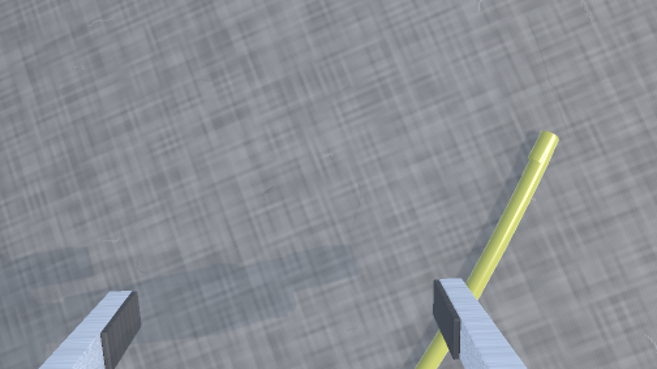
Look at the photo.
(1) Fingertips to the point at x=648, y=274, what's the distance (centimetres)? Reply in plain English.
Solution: Something like 12.3 cm.
